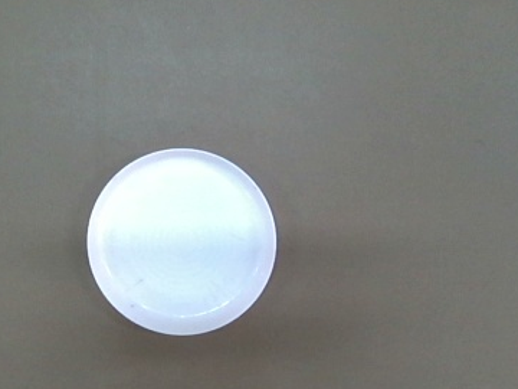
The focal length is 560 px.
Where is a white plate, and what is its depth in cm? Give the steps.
Pixel: (182, 229)
Edge pixels: (88, 242), (275, 242)
Size in the image = 275 - 88 = 187 px
True size ~ 18.3 cm
Distance = focal length * true size / size in the image = 560 * 18.3 / 187 = 54.8 cm
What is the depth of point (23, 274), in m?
0.564
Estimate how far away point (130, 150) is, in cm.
54.2
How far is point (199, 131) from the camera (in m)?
0.539
